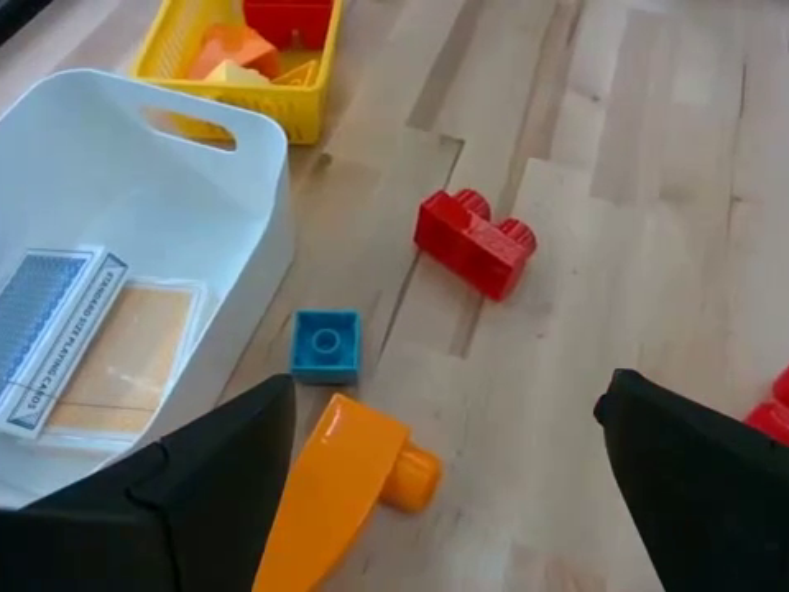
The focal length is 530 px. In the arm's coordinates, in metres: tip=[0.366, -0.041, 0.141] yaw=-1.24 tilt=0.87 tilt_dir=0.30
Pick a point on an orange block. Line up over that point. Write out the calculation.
Orange block: pixel (347, 484)
Going straight down, the gripper lands at: (415, 502)
Offset right in the picture ≈ -0.029 m
Offset up in the picture ≈ 0.006 m
Picture right, in the arm's axes = (cos(yaw), sin(yaw)) = (cos(-1.24), sin(-1.24)) = (0.325, -0.946)
Picture up, in the arm's axes = (-sin(yaw), cos(yaw)) = (0.946, 0.325)
Move = offset right * picture right + offset up * picture up = -0.029 * (0.325, -0.946) + 0.006 * (0.946, 0.325) = (-0.004, 0.029) m
Goal = tip + move = (0.366, -0.041) + (-0.004, 0.029) = (0.362, -0.012) m
Distance to move = sqrt((-0.004)^2 + 0.029^2) = 0.029 m
Already lined up (within 0.02 m)? 0.029 >= 0.02, so no
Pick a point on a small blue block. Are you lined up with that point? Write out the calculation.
Small blue block: pixel (326, 344)
Going straight down, the gripper lands at: (415, 502)
Offset right in the picture ≈ -0.044 m
Offset up in the picture ≈ 0.075 m
Picture right, in the arm's axes = (cos(yaw), sin(yaw)) = (cos(-1.24), sin(-1.24)) = (0.325, -0.946)
Picture up, in the arm's axes = (-sin(yaw), cos(yaw)) = (0.946, 0.325)
Move = offset right * picture right + offset up * picture up = -0.044 * (0.325, -0.946) + 0.075 * (0.946, 0.325) = (0.057, 0.066) m
Goal = tip + move = (0.366, -0.041) + (0.057, 0.066) = (0.423, 0.025) m
Distance to move = sqrt(0.057^2 + 0.066^2) = 0.087 m
Lined up (within 0.02 m)? 0.087 >= 0.02, so no
